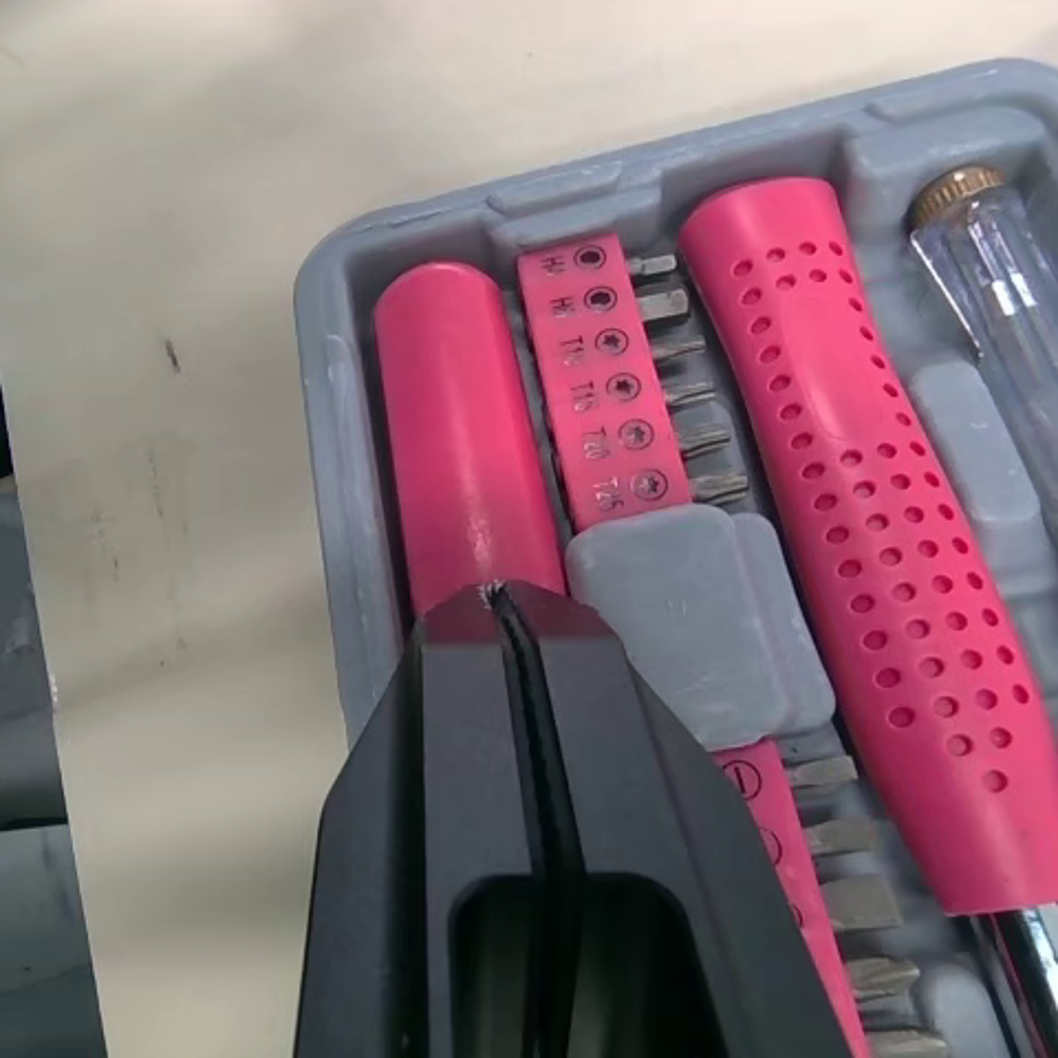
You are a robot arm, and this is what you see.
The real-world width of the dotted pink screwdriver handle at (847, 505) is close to 22 mm.
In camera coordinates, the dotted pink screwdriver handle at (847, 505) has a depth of 111 mm.
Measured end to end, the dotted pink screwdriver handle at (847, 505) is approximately 100 mm.
